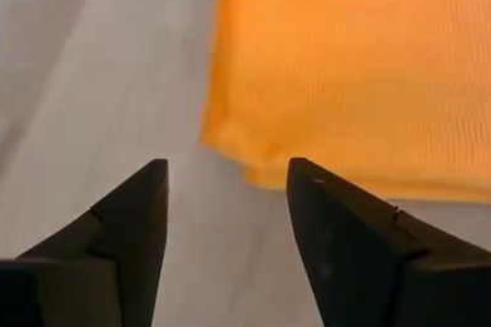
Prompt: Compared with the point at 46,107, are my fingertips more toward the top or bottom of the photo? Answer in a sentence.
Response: The fingertips are nearer the bottom of the photo than the point at 46,107.

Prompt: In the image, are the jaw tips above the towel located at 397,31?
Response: No.

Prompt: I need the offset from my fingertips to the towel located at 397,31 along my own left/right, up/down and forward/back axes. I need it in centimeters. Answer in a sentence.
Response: Go 8.9 cm to the right, 2.5 cm up and 9.8 cm forward.

